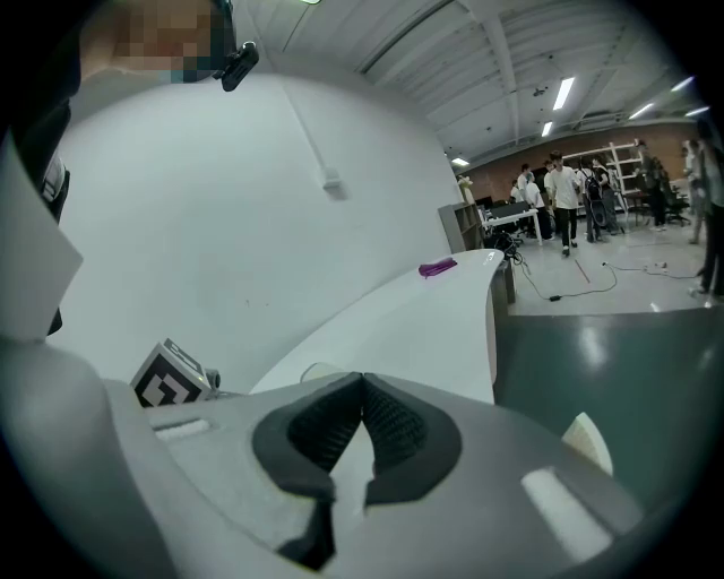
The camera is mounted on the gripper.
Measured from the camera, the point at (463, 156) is 157.9 inches away.
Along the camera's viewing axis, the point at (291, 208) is 24.5 inches out.
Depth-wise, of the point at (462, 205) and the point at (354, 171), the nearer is the point at (354, 171).
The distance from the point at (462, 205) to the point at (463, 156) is 176.9 inches.
